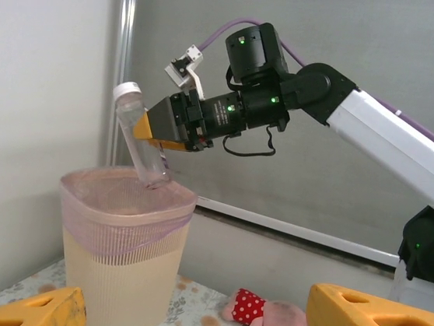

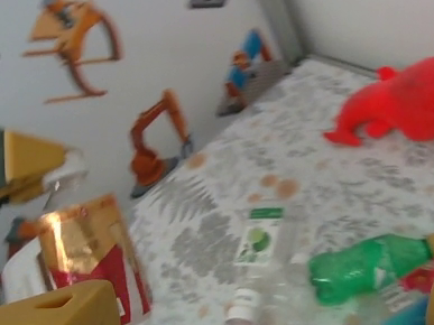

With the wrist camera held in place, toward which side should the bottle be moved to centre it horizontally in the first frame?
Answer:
Right
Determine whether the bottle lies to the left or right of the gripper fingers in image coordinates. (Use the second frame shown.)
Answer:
Right
